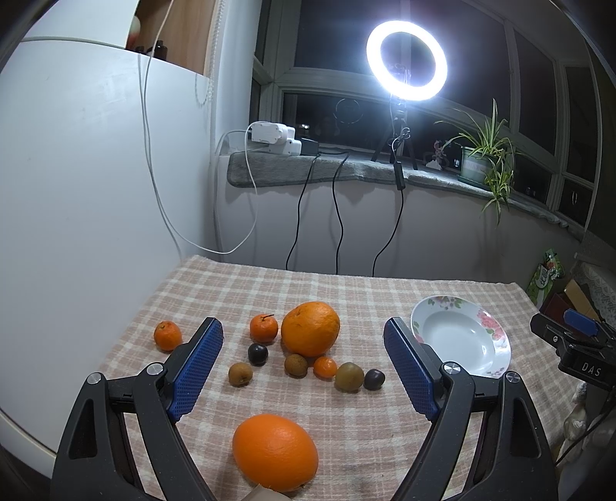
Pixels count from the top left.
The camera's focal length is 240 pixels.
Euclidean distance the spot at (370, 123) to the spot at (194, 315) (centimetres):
129
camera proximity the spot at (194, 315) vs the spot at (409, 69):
spot at (194, 315)
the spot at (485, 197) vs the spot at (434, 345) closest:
spot at (434, 345)
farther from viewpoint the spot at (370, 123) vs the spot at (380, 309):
spot at (370, 123)
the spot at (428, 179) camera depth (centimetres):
51
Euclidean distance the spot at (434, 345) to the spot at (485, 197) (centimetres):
50
